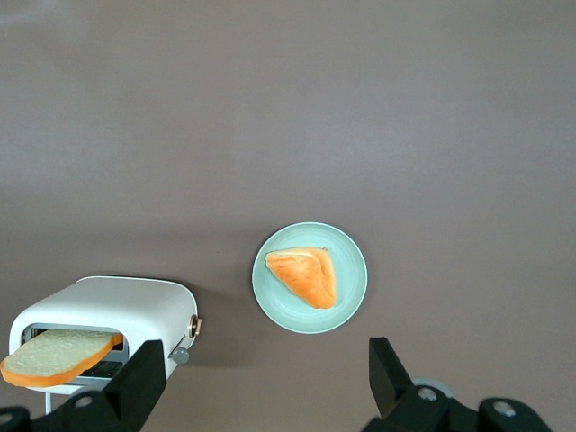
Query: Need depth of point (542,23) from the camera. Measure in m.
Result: I'd say 0.580 m.
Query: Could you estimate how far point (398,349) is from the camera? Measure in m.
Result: 0.641 m.
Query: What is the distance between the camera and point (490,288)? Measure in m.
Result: Its depth is about 0.627 m.
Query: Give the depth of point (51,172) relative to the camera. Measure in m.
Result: About 0.616 m from the camera.
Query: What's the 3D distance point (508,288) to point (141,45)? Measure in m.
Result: That's roughly 0.780 m.
